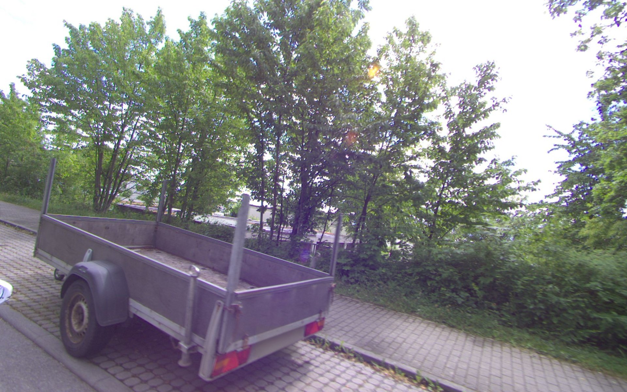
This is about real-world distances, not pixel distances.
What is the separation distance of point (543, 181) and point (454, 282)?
4.02 m

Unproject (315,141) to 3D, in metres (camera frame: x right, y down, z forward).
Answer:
(0.02, -1.51, 8.00)

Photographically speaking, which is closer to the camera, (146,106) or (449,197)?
(449,197)

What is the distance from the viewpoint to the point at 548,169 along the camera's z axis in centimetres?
2019

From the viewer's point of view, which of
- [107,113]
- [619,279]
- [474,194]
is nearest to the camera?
[619,279]

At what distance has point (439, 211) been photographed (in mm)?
8344

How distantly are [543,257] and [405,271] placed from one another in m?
2.29

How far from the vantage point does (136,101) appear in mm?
10446

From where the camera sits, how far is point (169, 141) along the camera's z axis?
1082cm

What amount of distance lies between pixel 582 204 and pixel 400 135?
56.3 feet

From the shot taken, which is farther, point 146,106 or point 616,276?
point 146,106

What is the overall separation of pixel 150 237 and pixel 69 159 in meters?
13.0

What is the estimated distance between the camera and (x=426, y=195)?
6.71m

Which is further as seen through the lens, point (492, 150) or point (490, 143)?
point (492, 150)

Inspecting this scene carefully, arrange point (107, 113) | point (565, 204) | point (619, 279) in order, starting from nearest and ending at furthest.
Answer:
point (619, 279)
point (107, 113)
point (565, 204)

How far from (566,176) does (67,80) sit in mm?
24589

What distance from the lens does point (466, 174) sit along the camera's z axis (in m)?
8.51

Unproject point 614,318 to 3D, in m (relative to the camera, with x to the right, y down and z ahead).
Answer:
(4.03, 1.47, 4.33)

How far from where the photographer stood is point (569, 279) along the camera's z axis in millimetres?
4923

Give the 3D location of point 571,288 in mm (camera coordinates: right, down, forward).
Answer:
(3850, 1217, 4842)

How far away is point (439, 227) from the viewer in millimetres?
8131

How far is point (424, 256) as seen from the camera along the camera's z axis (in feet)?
20.0

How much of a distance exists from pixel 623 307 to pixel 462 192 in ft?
14.1
